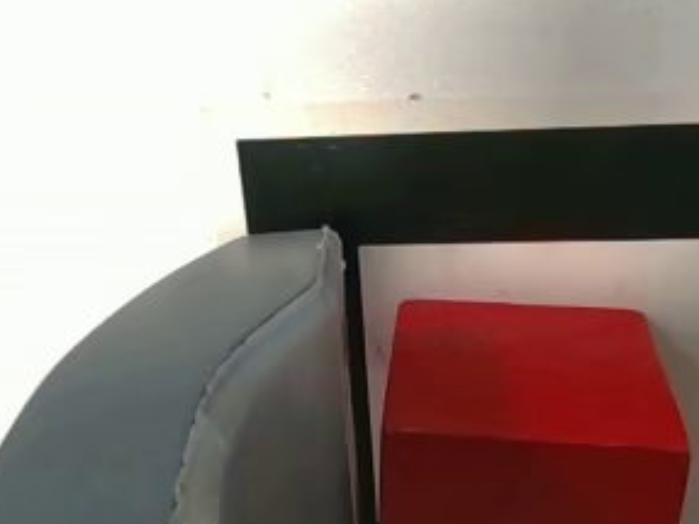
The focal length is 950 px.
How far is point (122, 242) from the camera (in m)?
0.161
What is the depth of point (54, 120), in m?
0.153
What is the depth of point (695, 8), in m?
0.132
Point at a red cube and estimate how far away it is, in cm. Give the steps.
Location: (534, 459)
Endpoints: (384, 455), (688, 468)
Size in the image = sqrt((688 - 384)**2 + (468 - 455)**2) = 304 px
Physical size ~ 3.9 cm
Distance = focal length * physical size / size in the image = 950 * 3.9 / 304 = 12.2 cm
